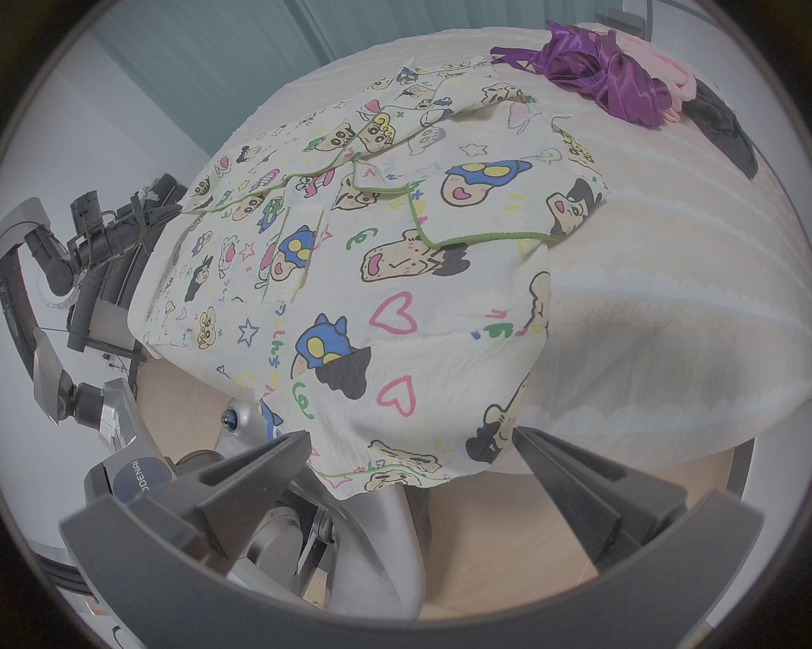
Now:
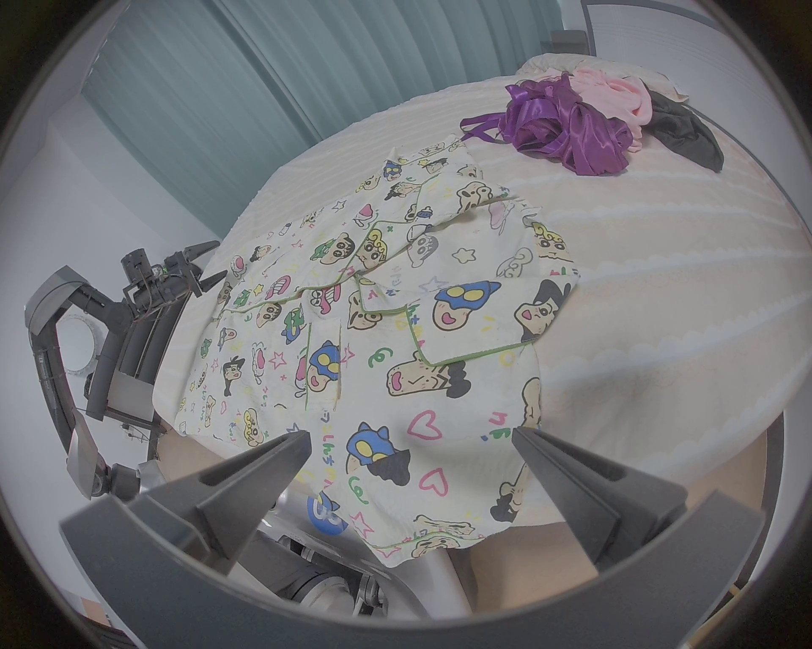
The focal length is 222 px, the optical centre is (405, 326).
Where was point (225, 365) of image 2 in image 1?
[197, 270]
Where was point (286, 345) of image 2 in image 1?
[258, 234]
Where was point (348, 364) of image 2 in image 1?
[321, 248]
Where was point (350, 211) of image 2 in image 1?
[354, 107]
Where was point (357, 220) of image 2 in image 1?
[362, 114]
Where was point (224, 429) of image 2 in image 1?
[180, 335]
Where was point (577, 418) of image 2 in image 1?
[592, 340]
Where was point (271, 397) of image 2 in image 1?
[230, 290]
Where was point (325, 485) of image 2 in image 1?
[265, 392]
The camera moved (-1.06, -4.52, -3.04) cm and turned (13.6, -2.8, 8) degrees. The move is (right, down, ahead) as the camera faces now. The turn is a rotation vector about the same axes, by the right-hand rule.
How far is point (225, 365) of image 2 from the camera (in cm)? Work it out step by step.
Same point in image 1: (197, 270)
Lens distortion: too large to triangulate
Depth by eye ≈ 28.3 cm
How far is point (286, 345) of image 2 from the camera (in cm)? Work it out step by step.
Same point in image 1: (258, 234)
Lens distortion: too large to triangulate
Depth by eye ≈ 24.3 cm
